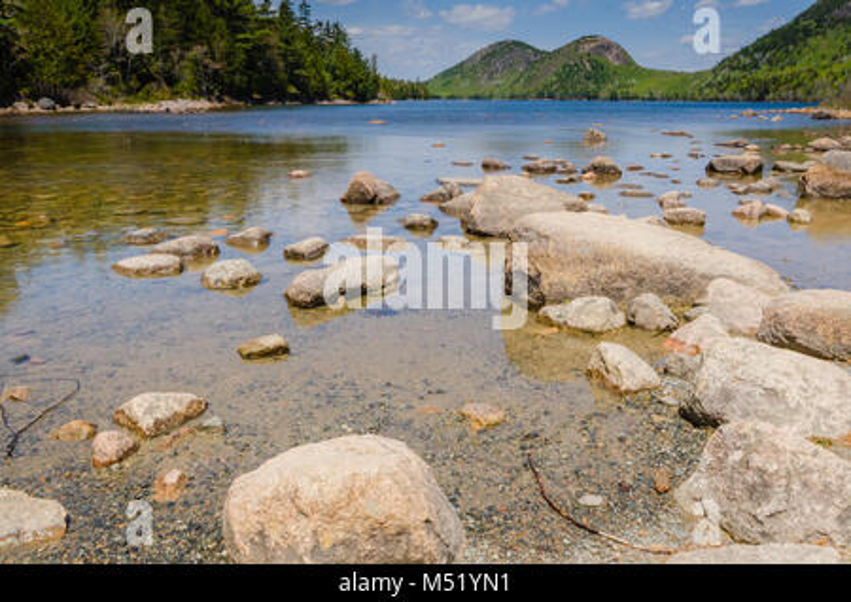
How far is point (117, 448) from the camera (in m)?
4.170
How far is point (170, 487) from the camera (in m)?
3.871
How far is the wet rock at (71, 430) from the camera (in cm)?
447.7
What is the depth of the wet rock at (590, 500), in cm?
373.4
